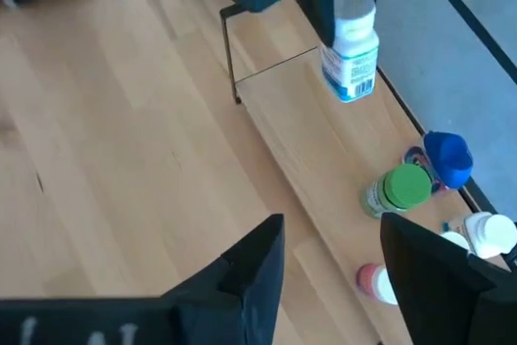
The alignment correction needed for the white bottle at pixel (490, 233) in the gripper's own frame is 19.1 cm to the right and 12.1 cm down.
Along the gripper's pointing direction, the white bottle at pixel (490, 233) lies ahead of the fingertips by 19.5 cm.
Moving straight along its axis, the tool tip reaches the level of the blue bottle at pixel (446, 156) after 23.8 cm.
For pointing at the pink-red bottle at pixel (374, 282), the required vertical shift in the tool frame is down.
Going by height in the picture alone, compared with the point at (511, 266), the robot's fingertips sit higher.
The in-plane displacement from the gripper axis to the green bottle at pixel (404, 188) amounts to 9.7 cm to the right and 7.3 cm down.
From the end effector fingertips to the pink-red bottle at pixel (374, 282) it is 25.7 cm.
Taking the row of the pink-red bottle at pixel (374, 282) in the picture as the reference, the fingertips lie above it.
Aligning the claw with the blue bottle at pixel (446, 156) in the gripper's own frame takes 15.1 cm to the right and 4.8 cm down.
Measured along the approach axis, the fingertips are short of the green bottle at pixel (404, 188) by 20.6 cm.
